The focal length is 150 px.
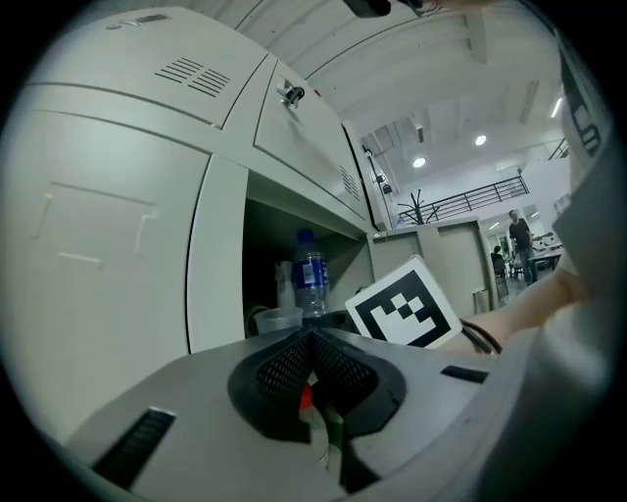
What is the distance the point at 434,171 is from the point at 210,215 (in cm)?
668.4

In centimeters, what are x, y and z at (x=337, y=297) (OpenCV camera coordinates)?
(5.5, 10.7, 33.0)

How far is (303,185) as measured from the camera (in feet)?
0.496

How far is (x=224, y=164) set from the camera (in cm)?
8.5

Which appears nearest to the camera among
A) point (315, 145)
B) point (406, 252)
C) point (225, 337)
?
point (225, 337)

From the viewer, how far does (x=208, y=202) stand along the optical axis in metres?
0.073

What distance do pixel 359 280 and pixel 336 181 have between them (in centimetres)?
20.1

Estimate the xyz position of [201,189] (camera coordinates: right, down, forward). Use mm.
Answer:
(-66, -36, 71)

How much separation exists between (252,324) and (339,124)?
2.057ft

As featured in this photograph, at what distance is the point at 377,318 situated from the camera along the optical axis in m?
0.095

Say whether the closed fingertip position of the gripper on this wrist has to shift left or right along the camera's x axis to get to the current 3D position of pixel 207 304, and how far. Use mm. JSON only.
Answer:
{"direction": "left", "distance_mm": 61}

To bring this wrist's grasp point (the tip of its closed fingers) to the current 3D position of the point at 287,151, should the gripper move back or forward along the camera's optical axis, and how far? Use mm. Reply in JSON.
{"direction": "forward", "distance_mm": 33}

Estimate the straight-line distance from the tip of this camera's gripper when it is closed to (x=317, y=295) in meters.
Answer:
0.145

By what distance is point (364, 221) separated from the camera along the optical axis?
0.289 meters

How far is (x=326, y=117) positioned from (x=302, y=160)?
286 millimetres

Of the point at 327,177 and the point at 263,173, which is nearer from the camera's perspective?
the point at 263,173

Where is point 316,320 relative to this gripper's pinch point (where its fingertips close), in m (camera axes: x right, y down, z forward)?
(-0.003, 0.051, 0.102)

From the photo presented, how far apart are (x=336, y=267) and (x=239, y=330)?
11.27 inches

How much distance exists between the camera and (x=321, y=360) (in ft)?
0.282

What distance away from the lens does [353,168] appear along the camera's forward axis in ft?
1.103

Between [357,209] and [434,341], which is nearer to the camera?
[434,341]

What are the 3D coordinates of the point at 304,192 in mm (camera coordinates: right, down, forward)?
(-10, -62, 150)

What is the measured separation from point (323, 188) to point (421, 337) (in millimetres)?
187

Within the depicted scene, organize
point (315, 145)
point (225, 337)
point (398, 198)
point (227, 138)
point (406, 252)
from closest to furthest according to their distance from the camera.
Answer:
1. point (225, 337)
2. point (227, 138)
3. point (315, 145)
4. point (406, 252)
5. point (398, 198)

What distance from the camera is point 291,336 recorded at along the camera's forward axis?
8.8 centimetres

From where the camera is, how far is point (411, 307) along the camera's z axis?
8.7 cm

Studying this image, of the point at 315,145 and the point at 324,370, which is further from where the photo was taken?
the point at 315,145
